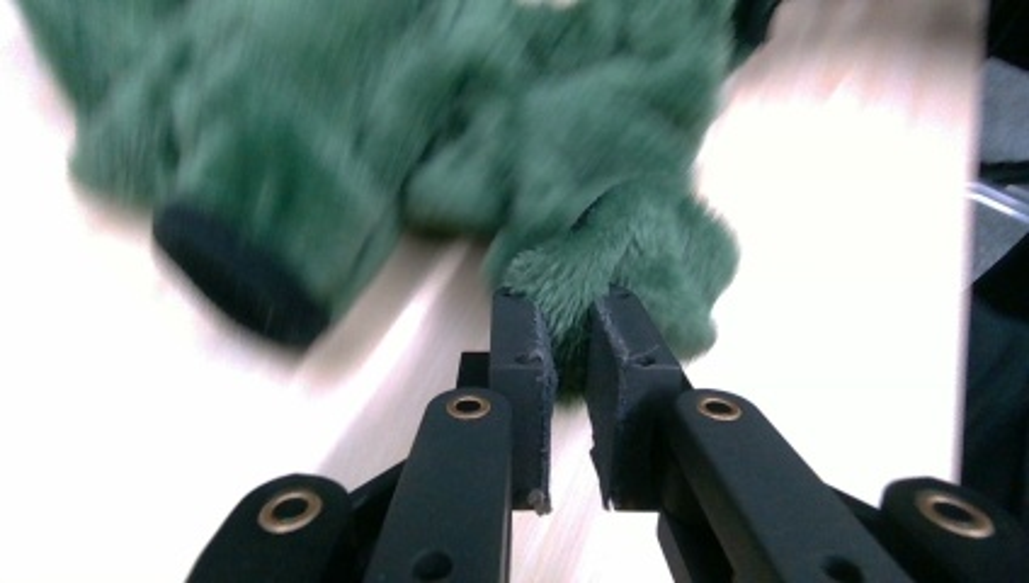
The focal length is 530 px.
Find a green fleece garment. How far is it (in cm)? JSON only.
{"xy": [340, 122], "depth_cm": 12.4}
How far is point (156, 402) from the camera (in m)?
0.142
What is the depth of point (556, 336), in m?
0.103
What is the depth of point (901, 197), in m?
0.213
